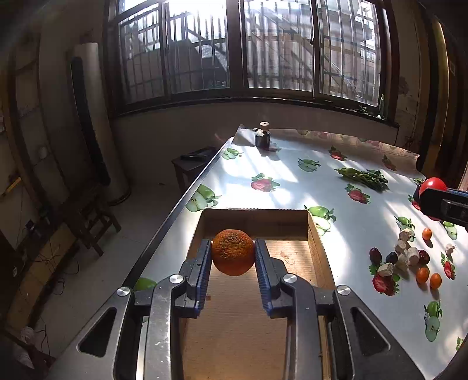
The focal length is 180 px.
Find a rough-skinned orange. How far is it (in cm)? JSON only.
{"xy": [233, 252], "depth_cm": 10.9}
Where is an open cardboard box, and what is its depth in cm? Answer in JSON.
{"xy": [254, 222], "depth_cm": 34.4}
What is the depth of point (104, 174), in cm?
142.6
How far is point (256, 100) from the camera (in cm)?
117.0
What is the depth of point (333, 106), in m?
1.046
